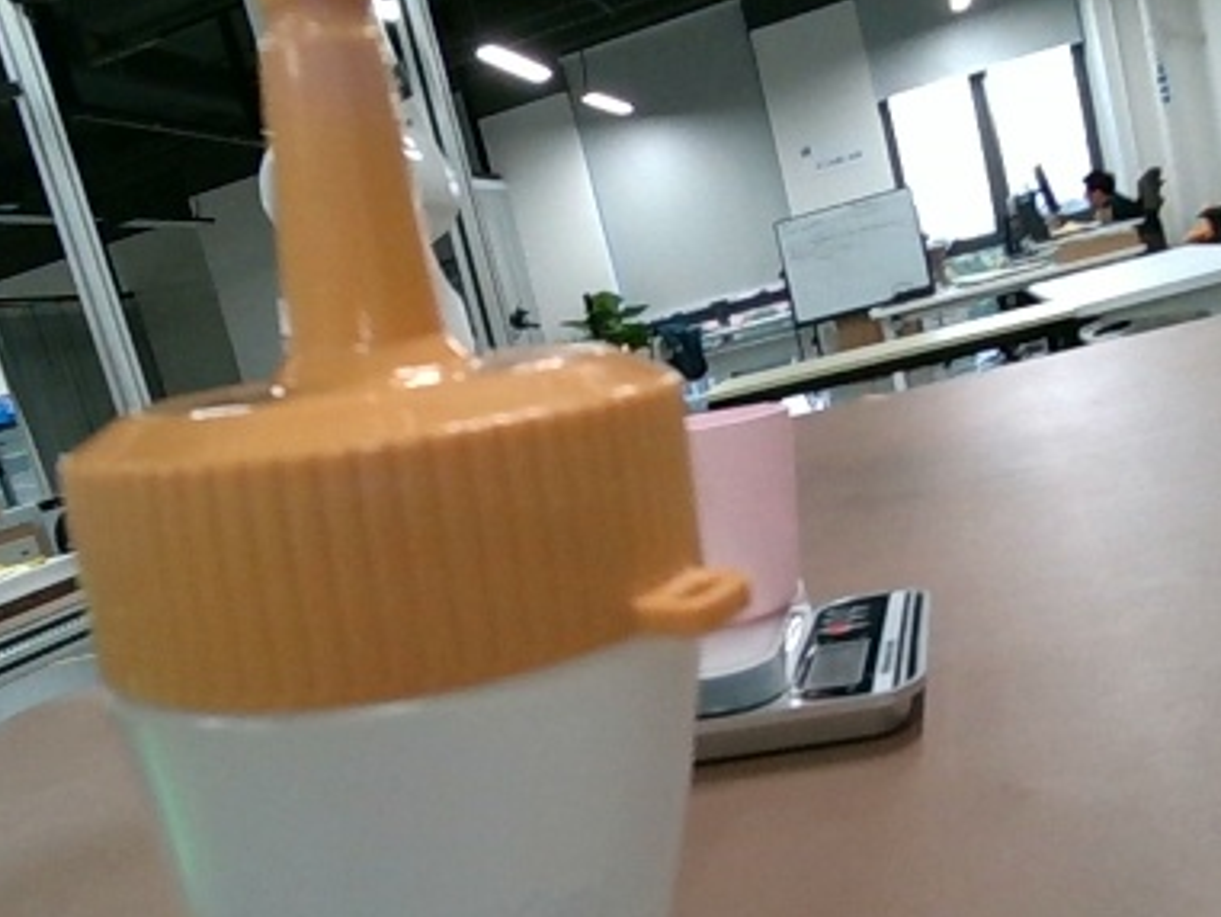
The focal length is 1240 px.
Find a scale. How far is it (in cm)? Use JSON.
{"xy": [831, 674], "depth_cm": 47.1}
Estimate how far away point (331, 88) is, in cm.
10.7
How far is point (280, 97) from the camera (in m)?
0.11
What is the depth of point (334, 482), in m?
0.09
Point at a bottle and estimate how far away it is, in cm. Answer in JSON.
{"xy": [402, 594], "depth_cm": 9.5}
